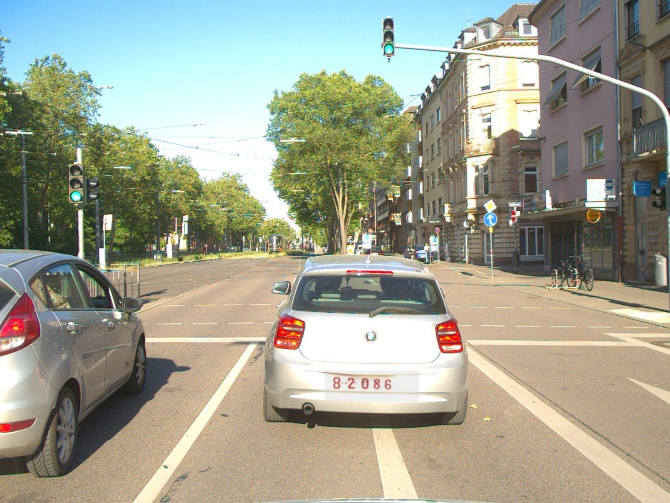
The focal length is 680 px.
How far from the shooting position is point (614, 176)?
26607 millimetres

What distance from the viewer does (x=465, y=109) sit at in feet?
171

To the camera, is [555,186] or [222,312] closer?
[222,312]

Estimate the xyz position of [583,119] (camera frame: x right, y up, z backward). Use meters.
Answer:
(10.93, 5.55, -29.56)

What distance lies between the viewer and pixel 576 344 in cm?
1076

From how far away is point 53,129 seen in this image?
201 ft

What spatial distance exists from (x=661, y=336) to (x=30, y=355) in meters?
10.7

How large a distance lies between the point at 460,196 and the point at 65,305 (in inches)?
2019

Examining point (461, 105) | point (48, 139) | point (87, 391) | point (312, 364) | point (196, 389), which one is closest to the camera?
point (87, 391)

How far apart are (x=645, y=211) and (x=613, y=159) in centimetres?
293

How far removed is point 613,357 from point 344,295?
5384 mm

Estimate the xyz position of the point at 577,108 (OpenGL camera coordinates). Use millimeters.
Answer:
(10921, 6136, -30179)

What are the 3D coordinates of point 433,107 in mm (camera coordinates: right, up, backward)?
(9995, 13951, -68415)

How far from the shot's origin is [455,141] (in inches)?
2255

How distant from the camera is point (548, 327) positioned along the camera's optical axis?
42.1ft

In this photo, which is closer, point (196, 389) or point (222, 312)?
point (196, 389)

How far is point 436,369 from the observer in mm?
5221

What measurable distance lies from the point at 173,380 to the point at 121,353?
1.78 metres

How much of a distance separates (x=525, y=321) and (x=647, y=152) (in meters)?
12.7

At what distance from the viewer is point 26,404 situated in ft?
13.2

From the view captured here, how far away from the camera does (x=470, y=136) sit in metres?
51.0

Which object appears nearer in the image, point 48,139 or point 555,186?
point 555,186

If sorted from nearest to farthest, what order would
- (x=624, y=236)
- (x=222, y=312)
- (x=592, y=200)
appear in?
(x=222, y=312), (x=624, y=236), (x=592, y=200)
